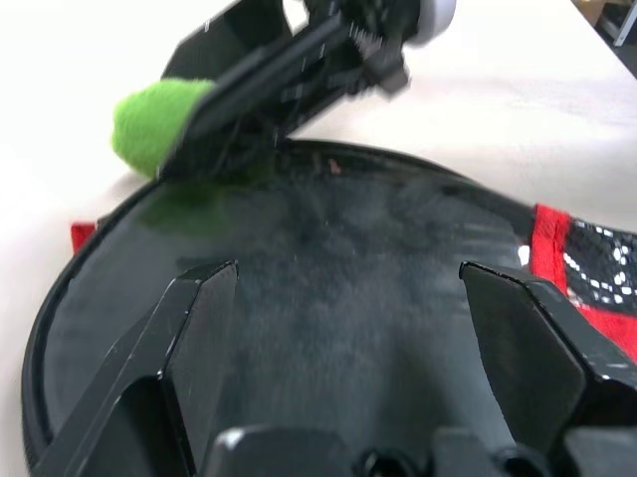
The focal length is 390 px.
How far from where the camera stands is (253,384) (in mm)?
113

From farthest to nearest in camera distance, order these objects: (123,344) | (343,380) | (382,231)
(382,231)
(343,380)
(123,344)

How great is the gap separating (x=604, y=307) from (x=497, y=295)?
83 millimetres

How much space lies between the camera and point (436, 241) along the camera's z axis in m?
0.15

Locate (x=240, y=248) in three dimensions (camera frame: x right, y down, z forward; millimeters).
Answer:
(-30, 4, 150)

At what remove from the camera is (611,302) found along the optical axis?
139mm

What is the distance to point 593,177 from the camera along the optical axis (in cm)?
20.2

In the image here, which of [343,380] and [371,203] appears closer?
[343,380]

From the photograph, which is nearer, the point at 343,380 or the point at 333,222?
the point at 343,380

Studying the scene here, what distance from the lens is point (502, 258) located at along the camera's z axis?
5.66 inches

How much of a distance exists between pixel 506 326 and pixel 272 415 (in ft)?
0.21

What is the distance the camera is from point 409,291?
139 millimetres

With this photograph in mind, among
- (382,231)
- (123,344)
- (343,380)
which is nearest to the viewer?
(123,344)

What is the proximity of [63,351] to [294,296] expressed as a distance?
72 mm

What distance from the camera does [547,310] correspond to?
0.07 metres

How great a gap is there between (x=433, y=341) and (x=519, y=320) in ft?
0.16

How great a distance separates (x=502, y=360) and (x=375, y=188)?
4.42 inches

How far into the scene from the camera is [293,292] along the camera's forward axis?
0.14m

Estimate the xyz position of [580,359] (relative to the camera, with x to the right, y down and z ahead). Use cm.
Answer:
(4.1, 1.9, 6.1)

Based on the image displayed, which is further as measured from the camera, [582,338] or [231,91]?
[231,91]

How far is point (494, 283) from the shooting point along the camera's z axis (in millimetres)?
88

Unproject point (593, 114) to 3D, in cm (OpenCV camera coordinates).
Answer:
(17.7, -8.0, 24.9)

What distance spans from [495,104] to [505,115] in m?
0.01
